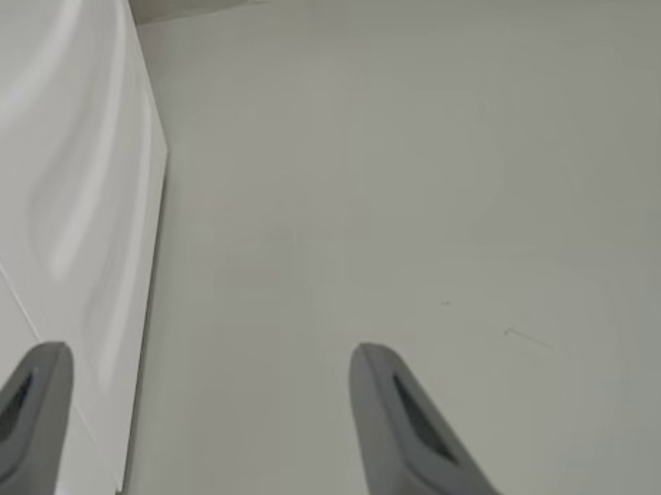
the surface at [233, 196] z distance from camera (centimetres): 67.7
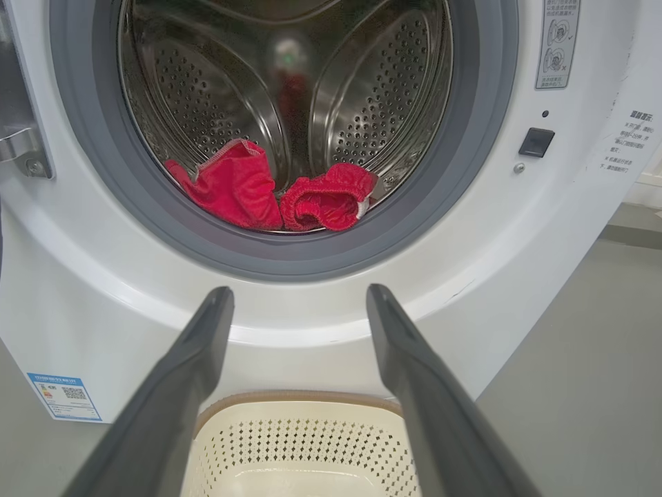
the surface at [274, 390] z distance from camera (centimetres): 41.0
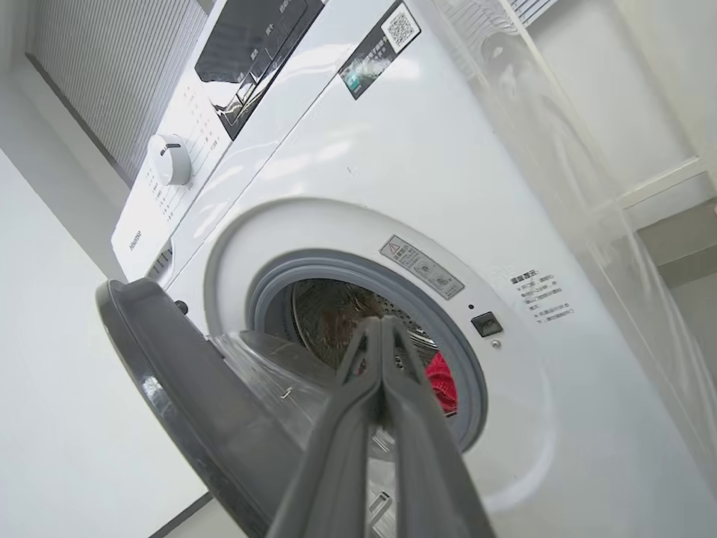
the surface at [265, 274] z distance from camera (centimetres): 43.0
